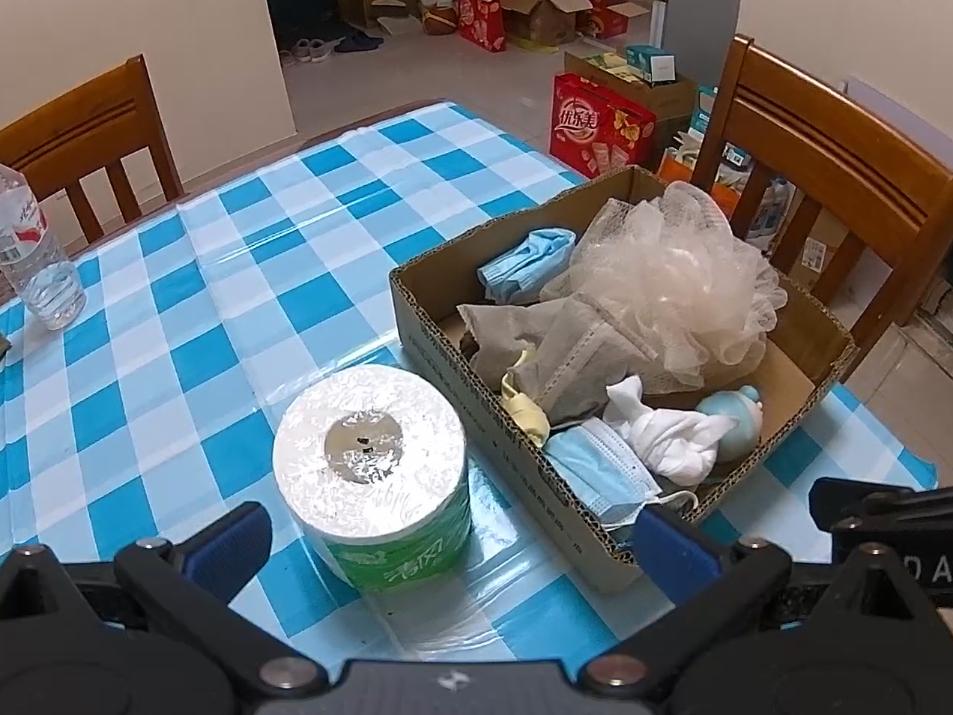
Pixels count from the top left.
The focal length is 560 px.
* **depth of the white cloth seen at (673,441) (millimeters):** 304
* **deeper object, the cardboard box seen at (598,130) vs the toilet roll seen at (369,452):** cardboard box
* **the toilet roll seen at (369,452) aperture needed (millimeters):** 90
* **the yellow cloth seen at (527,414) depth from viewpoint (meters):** 0.333
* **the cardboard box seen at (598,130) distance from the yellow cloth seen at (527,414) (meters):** 1.676
